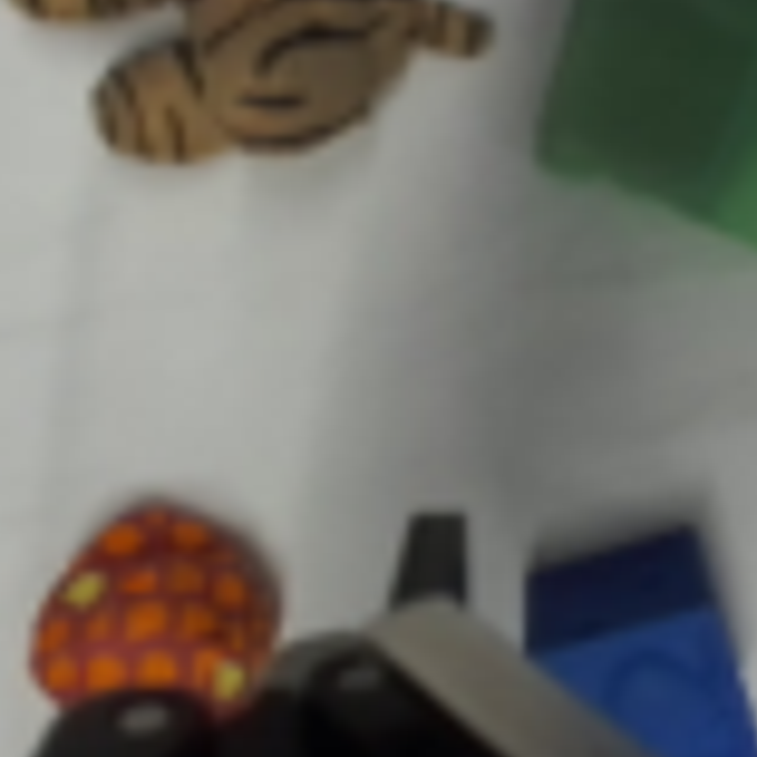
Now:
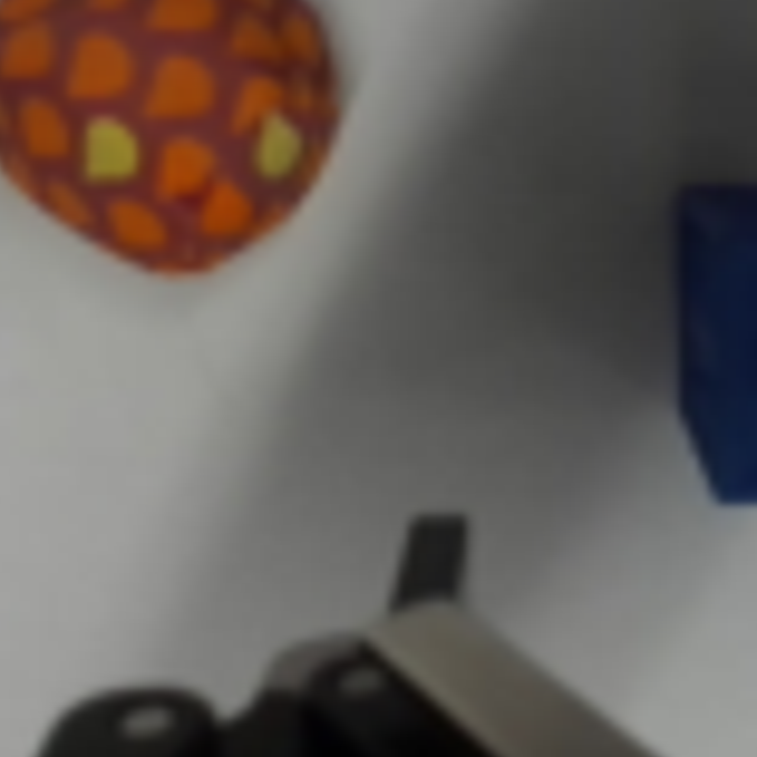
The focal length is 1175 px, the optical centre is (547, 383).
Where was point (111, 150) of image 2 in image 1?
hidden
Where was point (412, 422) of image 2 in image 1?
out of view
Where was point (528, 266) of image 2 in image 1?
hidden
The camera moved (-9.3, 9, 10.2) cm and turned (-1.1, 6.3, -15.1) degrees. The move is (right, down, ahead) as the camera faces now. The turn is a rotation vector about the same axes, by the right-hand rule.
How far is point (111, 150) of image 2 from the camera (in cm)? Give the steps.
Match in image 1: hidden, so can't triangulate
Depth: about 20.7 cm
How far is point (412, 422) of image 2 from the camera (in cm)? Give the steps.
Match in image 1: out of view, so can't triangulate
Depth: about 28.2 cm
